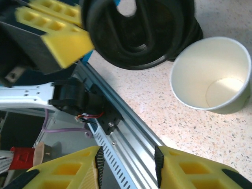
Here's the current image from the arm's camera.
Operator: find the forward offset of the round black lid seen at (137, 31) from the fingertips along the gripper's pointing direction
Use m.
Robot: 0.059 m
